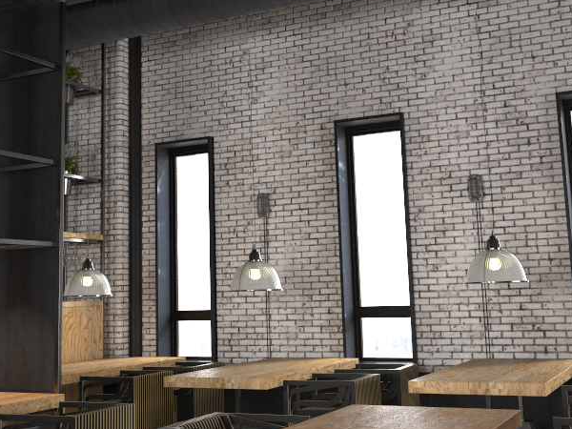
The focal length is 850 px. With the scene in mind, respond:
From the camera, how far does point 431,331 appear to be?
8.93 meters

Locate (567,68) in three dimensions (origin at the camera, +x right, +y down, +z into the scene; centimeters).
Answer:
(284, -148, 848)

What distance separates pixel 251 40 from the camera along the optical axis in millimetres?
10095

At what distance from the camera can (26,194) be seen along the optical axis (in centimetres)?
666

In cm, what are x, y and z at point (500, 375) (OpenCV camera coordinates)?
(168, 125, 677)

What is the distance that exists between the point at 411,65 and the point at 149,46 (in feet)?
11.6

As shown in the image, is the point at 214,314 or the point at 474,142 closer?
the point at 474,142

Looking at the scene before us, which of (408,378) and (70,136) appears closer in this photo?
(408,378)

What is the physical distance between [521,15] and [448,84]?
103cm

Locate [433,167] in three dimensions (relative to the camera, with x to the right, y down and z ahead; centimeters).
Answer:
(157, -51, 901)

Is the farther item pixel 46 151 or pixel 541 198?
pixel 541 198

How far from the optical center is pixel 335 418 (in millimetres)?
4662

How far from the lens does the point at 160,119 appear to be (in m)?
10.6

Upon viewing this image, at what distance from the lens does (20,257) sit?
663 centimetres

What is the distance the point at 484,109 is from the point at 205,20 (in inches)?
121

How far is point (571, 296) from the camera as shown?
8337 mm

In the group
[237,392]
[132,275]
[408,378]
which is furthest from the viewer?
[132,275]

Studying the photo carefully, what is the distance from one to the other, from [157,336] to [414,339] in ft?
10.4

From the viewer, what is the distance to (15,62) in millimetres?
6823

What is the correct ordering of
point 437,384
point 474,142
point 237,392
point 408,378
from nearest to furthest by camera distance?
point 437,384
point 237,392
point 408,378
point 474,142

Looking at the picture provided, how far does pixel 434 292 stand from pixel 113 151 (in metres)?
4.33

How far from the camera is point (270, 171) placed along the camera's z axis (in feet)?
32.3

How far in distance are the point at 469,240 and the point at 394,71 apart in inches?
80.3
